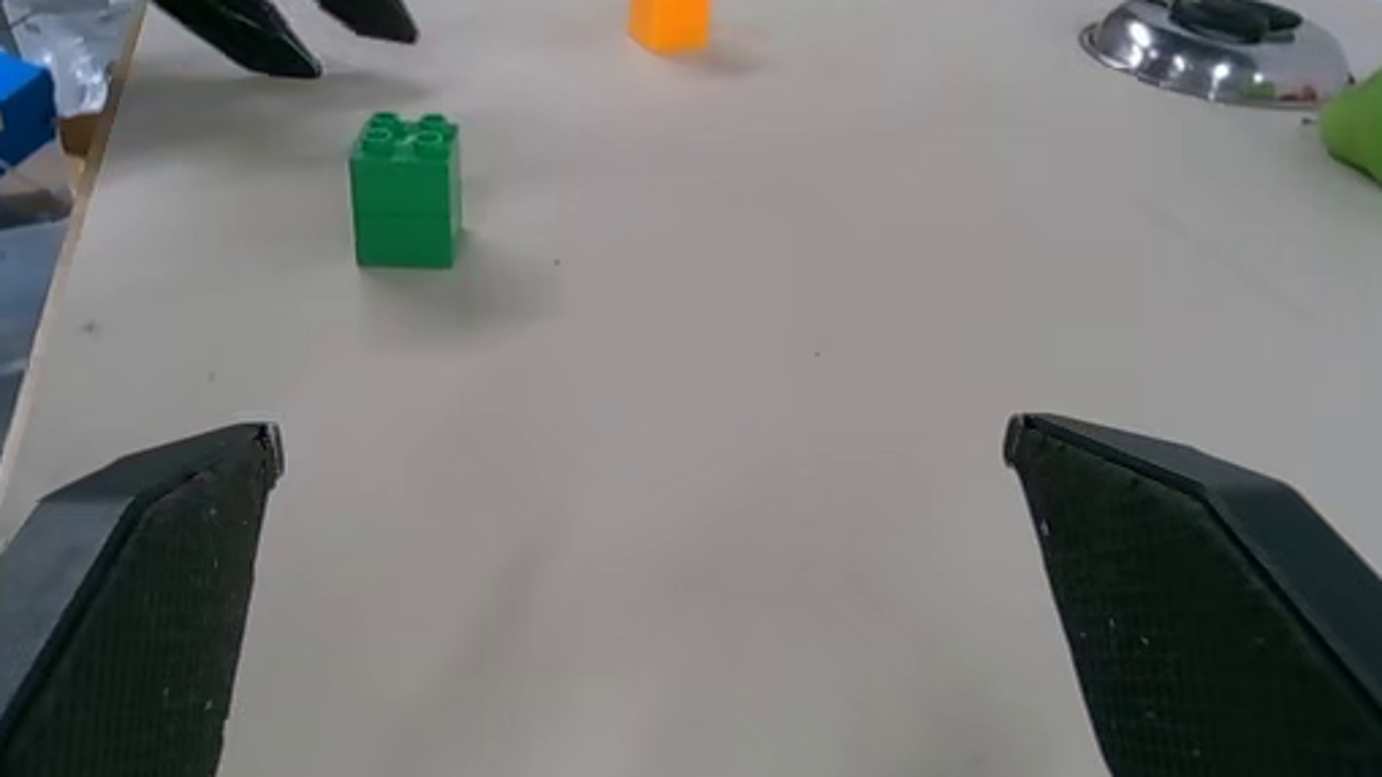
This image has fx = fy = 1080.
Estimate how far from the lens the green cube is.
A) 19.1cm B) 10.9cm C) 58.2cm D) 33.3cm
D) 33.3cm
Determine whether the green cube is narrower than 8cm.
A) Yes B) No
A) Yes
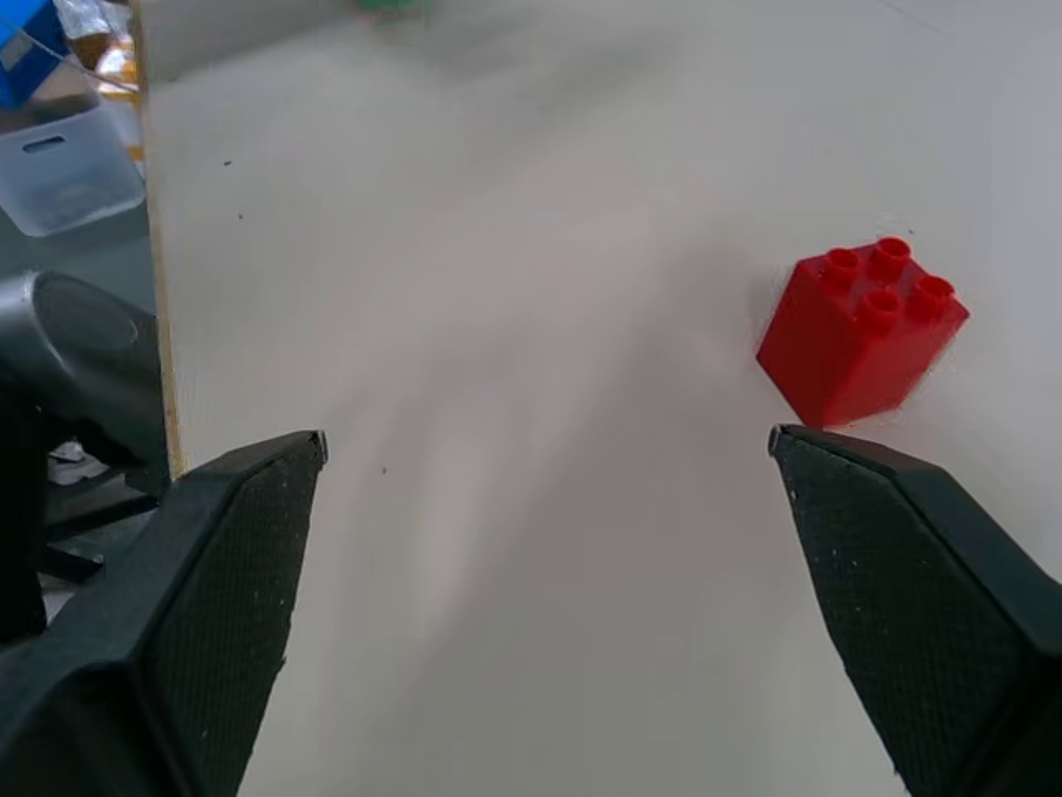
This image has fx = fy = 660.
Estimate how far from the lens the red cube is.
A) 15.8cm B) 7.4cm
A) 15.8cm
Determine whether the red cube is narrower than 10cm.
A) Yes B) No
A) Yes
